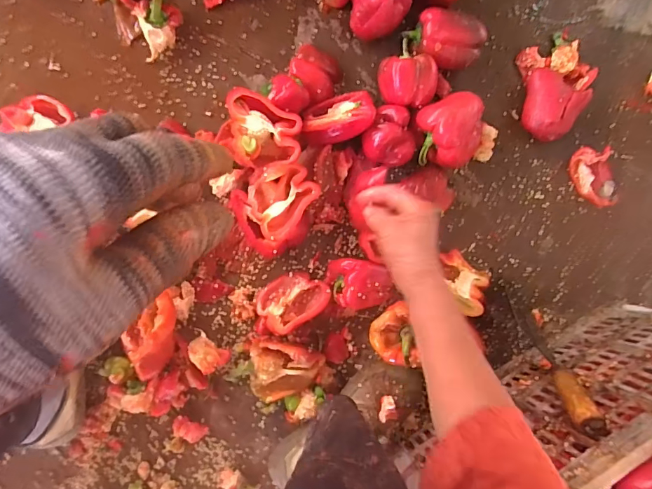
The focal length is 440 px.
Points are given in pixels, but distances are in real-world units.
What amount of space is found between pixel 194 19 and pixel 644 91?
0.746 metres

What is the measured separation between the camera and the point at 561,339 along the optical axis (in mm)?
718

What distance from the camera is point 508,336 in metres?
0.722

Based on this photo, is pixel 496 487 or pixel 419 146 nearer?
pixel 496 487

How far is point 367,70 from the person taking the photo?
26.76 inches

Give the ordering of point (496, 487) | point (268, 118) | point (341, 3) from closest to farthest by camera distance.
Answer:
1. point (496, 487)
2. point (268, 118)
3. point (341, 3)

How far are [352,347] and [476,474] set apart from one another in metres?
0.344

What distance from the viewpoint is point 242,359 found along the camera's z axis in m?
0.644

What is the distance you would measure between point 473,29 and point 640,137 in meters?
0.372

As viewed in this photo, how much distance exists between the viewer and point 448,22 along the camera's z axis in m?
0.616

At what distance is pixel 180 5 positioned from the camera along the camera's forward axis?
2.107 ft

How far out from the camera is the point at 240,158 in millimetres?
569

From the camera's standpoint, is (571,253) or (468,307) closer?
(468,307)

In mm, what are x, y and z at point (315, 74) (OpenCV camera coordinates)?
(-15, -250, 639)

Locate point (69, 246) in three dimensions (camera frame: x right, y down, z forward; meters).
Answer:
(-0.074, 0.001, 0.125)

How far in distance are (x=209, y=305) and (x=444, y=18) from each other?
1.737 ft

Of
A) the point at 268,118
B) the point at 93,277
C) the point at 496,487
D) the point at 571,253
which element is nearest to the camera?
the point at 93,277

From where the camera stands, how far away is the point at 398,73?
1.999ft

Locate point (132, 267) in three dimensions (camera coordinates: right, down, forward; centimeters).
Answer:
(-6.2, 0.7, 14.0)

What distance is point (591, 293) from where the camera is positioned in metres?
0.741

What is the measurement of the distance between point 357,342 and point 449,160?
307 millimetres

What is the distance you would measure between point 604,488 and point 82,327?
49.0 centimetres
